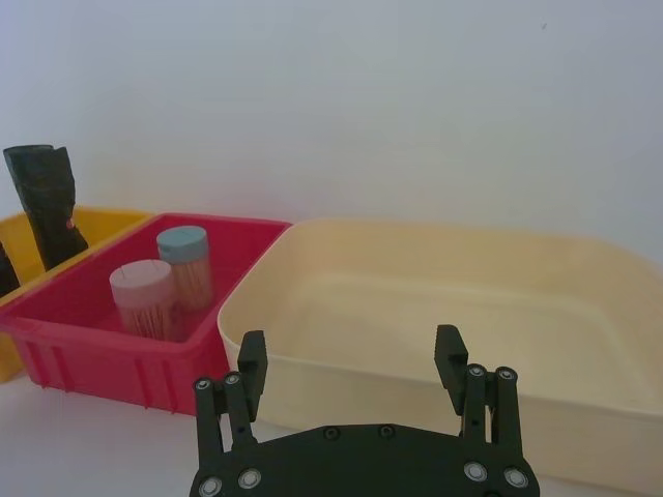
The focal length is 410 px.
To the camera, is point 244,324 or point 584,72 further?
point 584,72

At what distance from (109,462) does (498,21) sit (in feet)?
1.60

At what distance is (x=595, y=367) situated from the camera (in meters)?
0.35

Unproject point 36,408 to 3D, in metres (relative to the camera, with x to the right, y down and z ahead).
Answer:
(-0.228, 0.123, 0.310)

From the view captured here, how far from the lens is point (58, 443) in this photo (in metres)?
0.28

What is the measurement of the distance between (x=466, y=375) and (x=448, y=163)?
350 mm

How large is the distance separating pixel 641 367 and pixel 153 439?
0.39 m

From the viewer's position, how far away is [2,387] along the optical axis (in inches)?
12.91

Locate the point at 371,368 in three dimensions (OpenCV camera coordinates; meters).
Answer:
(0.033, 0.104, 0.355)

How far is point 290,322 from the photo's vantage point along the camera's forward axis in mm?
404

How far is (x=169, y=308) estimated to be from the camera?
347 millimetres

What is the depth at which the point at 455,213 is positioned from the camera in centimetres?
47.5

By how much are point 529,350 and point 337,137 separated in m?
0.30

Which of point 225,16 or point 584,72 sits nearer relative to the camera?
point 584,72

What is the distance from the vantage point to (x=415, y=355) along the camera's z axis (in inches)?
14.44

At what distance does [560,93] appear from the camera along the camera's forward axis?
1.295 ft

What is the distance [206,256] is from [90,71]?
0.32 meters

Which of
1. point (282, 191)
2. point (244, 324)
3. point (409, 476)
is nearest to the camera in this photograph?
point (409, 476)

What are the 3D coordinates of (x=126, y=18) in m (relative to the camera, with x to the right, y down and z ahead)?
(-0.245, -0.274, 0.478)

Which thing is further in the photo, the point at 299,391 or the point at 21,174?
the point at 21,174

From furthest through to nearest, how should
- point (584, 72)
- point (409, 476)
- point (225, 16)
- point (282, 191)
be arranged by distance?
1. point (282, 191)
2. point (225, 16)
3. point (584, 72)
4. point (409, 476)

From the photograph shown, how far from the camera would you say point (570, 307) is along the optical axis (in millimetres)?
417

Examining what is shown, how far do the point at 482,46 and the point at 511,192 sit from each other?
15.4 cm
